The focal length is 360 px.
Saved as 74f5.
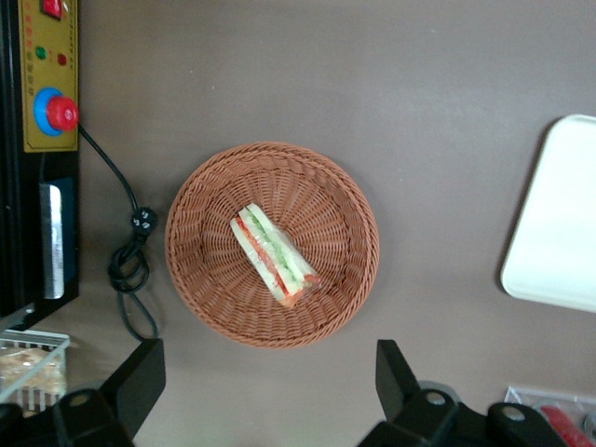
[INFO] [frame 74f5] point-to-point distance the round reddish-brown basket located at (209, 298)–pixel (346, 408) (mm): 303
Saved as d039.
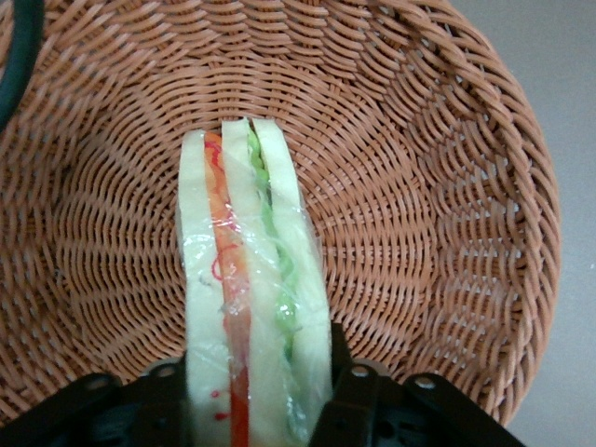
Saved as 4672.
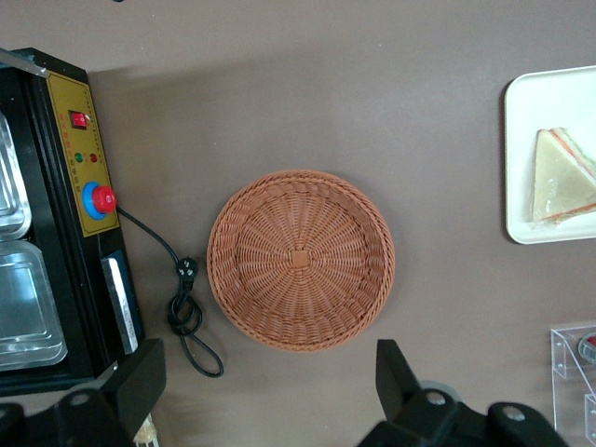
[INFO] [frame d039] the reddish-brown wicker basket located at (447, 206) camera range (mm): 188
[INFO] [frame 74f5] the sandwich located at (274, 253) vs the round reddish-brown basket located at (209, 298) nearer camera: sandwich
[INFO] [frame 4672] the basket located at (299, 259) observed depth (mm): 599
